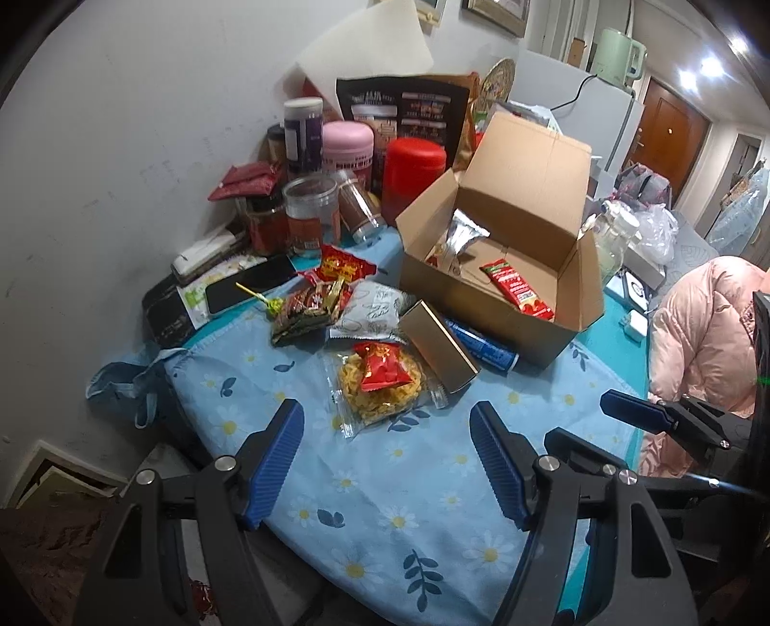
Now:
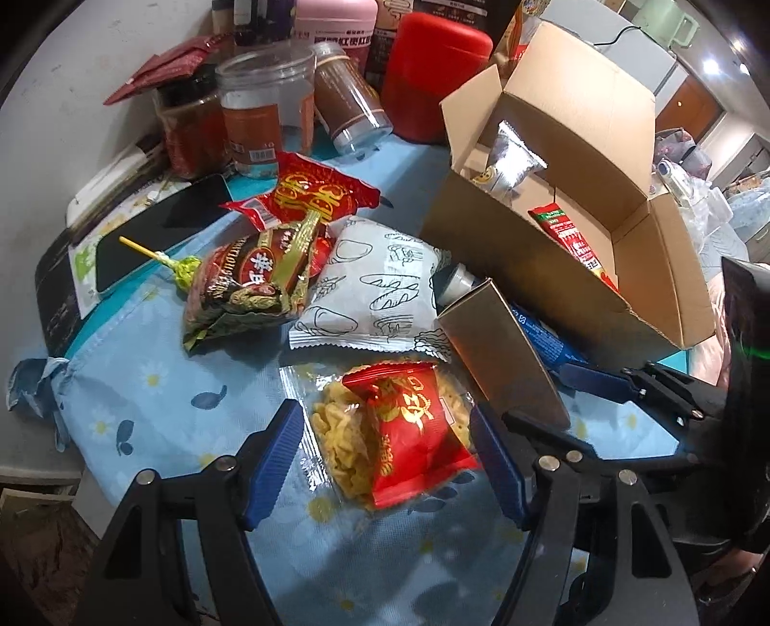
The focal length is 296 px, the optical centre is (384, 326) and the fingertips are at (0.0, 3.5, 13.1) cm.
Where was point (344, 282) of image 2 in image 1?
[355, 307]
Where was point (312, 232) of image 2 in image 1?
[340, 286]
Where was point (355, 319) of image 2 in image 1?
[360, 323]
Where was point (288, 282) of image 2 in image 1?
[330, 307]
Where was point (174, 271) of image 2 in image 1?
[267, 304]
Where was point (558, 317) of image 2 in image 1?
[485, 326]
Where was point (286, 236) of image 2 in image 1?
[328, 287]
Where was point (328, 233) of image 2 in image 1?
[349, 288]
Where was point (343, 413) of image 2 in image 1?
[353, 366]
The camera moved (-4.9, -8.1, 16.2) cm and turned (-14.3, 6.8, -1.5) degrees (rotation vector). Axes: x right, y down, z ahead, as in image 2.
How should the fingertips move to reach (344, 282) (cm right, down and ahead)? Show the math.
Match in image 1: (355, 307)
Lens distortion: small
Corrected for the turn = (355, 307) rotated by (14.3, -6.8, 1.5) degrees = (318, 227)
Parallax in y = 227 − 282 = -55 px
Pixels from centre = 227 − 326 = -99 px
Depth = (focal length × move down − pixels from centre × move ahead) ÷ parallax = (296 × (-8.1) − (-99) × 16.2) ÷ (-55) = (-2397.6 − (-1603.8)) ÷ (-55) = -793.8 ÷ (-55) = 14.4 cm
Right of the camera = (x − centre x) × depth ÷ focal length = (344 − 384) × 14.4 ÷ 296 = -1.9 cm
Down from the camera = (y − centre y) × depth ÷ focal length = (282 − 326) × 14.4 ÷ 296 = -2.1 cm
Offset = (right, down, depth) − fingertips = (-1.9, -2.1, 14.4) − (0.0, 3.5, 13.1) = (-1.9, -5.6, 1.3) cm
Between the fingers? no
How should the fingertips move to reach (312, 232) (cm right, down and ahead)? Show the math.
Match in image 1: (340, 286)
Lens distortion: too large to triangulate
Estimated depth ≈ 15.4 cm
Right of the camera ≈ -4.0 cm
Down from the camera ≈ -5.1 cm
Offset = (right, down, depth) − fingertips = (-4.0, -5.1, 15.4) − (0.0, 3.5, 13.1) = (-4.0, -8.6, 2.3) cm
Between the fingers? no
